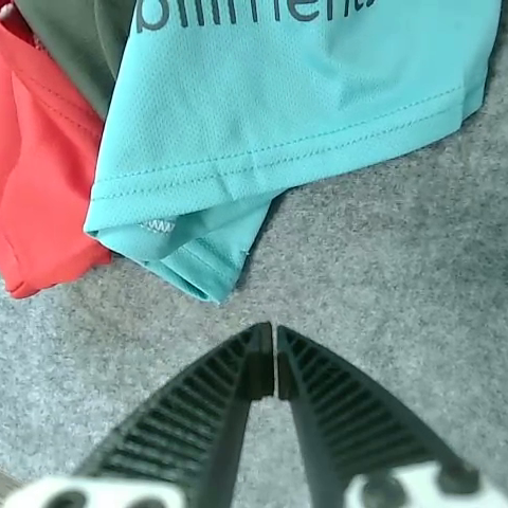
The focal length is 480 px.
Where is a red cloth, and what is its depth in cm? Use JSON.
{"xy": [41, 131], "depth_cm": 19.3}
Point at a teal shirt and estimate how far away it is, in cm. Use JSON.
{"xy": [246, 101], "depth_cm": 16.7}
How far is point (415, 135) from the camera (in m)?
0.184
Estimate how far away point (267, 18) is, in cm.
16.2
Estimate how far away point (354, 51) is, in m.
0.173
